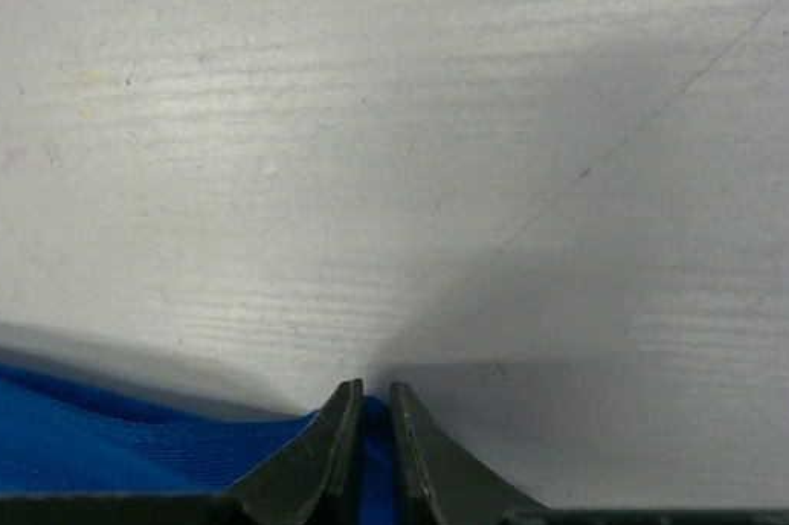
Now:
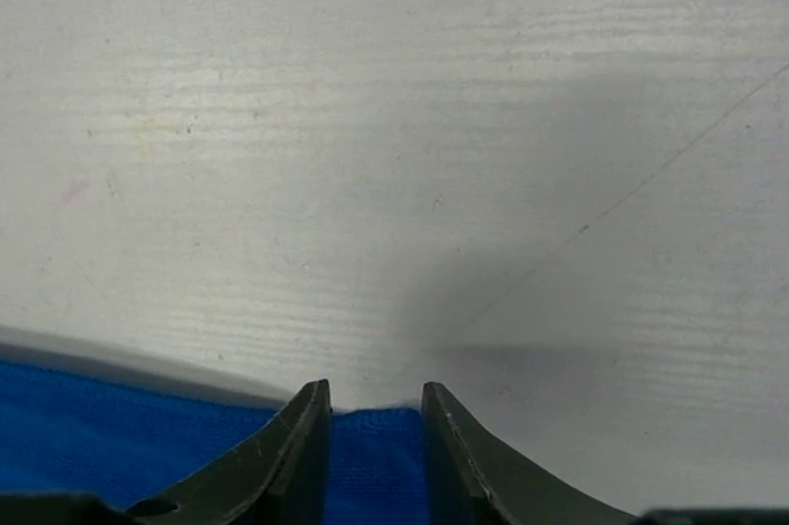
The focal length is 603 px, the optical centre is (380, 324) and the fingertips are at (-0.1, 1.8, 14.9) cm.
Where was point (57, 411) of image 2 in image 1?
[8, 407]
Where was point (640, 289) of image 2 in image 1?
[653, 242]
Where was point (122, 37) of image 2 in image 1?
out of view
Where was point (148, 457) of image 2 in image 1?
[105, 456]
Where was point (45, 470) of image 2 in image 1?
out of view
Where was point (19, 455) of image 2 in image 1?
out of view
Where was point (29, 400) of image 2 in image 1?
out of view
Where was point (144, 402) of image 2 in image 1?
[97, 395]
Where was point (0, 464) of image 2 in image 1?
out of view
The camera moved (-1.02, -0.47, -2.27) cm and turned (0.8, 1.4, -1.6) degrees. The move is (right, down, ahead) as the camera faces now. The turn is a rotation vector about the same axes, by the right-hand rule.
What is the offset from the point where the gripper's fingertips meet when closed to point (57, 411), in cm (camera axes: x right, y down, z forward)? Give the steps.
In image 1: (8, 407)
Lens distortion: small
Without the rotation = (8, 407) rotated by (-0.8, -1.4, 1.6) degrees = (-16, 406)
Shift in x = -16 − 57 = -73 px
Pixels from centre = -16 − 380 = -396 px
Depth = (focal length × move right − pixels from centre × move ahead) ÷ shift = (603 × (-1.02) − (-396) × (-2.27)) ÷ (-73) = (-615.06 − 898.92) ÷ (-73) = -1513.98 ÷ (-73) = 20.7 cm
Right of the camera = (x − centre x) × depth ÷ focal length = (57 − 380) × 20.7 ÷ 603 = -11.1 cm
Down from the camera = (y − centre y) × depth ÷ focal length = (411 − 324) × 20.7 ÷ 603 = 3.0 cm
From the fingertips = (right, down, depth) − fingertips = (-11.1, 3.0, 20.7) − (-0.1, 1.8, 14.9) = (-11.0, 1.2, 5.8) cm
If I closed now, would that point be between the fingertips? no
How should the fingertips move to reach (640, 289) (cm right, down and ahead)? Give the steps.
In image 1: (653, 242)
Lens distortion: small
Without the rotation = (653, 242) rotated by (-0.8, -1.4, 1.6) degrees = (637, 259)
Shift in y = 259 − 289 = -30 px
Pixels from centre = 259 − 324 = -65 px
Depth = (focal length × move down − pixels from centre × move ahead) ÷ shift = (603 × (-0.47) − (-65) × (-2.27)) ÷ (-30) = (-283.41 − 147.55) ÷ (-30) = -430.96 ÷ (-30) = 14.4 cm
Right of the camera = (x − centre x) × depth ÷ focal length = (640 − 380) × 14.4 ÷ 603 = 6.2 cm
Down from the camera = (y − centre y) × depth ÷ focal length = (289 − 324) × 14.4 ÷ 603 = -0.8 cm
From the fingertips = (right, down, depth) − fingertips = (6.2, -0.8, 14.4) − (-0.1, 1.8, 14.9) = (6.3, -2.6, -0.5) cm
If I closed now, would that point be between the fingertips? no
